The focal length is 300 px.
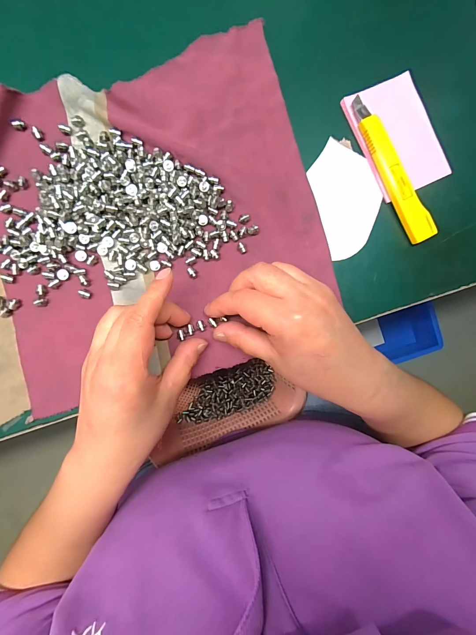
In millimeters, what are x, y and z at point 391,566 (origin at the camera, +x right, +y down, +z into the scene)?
(92, 149, 181)

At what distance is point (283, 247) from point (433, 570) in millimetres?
233

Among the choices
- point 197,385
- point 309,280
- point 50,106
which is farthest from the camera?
point 197,385

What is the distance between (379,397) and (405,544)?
0.089 meters

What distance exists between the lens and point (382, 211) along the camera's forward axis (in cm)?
26.5

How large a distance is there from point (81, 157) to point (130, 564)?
11.75 inches

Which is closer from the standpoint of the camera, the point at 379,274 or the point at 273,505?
the point at 273,505

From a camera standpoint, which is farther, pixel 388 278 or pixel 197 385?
pixel 197 385

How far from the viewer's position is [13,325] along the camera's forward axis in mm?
243

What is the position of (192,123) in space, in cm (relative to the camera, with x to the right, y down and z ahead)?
(-3.8, -16.0, 25.1)

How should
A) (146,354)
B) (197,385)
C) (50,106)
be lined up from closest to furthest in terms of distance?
(146,354) < (50,106) < (197,385)

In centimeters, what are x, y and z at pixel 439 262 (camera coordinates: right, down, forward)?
(17.9, -4.9, 27.0)

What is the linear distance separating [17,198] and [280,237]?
0.212 metres

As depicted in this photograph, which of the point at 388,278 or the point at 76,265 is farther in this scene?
the point at 388,278

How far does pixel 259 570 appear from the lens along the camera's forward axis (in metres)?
0.180

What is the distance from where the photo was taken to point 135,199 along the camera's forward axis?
23.7cm

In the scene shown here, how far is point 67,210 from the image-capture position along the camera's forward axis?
0.231 meters

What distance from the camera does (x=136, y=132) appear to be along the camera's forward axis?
243 millimetres

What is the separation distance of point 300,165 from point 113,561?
0.332 m

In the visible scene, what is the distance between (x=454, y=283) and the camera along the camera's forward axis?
0.893ft

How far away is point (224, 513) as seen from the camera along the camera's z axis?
8.40 inches

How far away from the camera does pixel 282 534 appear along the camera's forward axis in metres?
0.203

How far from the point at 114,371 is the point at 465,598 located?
23.2 centimetres
